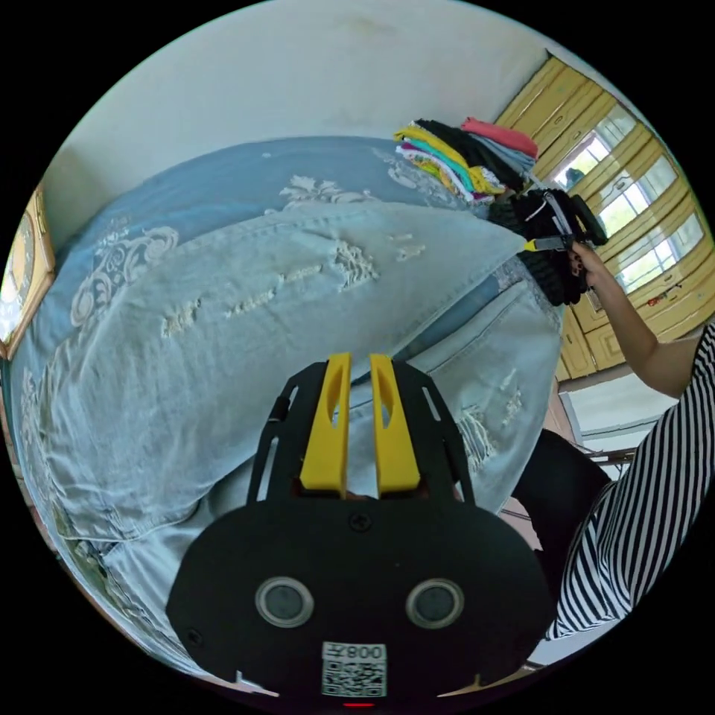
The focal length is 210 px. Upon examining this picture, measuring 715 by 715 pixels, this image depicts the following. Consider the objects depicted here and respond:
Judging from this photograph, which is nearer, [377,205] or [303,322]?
[303,322]

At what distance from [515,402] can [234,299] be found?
1.728 ft

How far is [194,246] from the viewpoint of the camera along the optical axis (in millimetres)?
260

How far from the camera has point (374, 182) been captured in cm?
46.1

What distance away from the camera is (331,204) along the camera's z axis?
37.7 cm

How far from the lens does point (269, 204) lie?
0.331 m

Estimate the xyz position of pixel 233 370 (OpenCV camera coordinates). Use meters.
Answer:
(-0.157, 0.008, 0.233)

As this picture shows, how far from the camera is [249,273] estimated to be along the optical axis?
27.9cm

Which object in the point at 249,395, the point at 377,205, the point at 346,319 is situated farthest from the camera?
the point at 377,205

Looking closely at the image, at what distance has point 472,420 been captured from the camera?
30.8 cm

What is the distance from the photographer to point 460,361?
33.2cm

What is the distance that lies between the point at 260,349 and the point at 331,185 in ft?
1.490

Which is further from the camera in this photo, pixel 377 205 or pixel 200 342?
pixel 377 205

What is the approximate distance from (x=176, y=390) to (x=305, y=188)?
48.2 centimetres

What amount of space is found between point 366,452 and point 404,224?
0.490 m

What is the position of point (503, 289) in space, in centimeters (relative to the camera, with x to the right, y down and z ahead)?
(39.3, -20.4, 47.2)

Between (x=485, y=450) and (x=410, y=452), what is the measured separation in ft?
1.047

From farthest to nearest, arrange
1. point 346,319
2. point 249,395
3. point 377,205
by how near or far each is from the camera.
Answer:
1. point 377,205
2. point 346,319
3. point 249,395

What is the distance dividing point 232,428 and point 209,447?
0.038m

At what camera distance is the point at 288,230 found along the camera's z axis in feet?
1.061

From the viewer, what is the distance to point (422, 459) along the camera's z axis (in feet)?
0.223

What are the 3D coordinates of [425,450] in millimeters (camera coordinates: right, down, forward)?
(24, 32, 70)
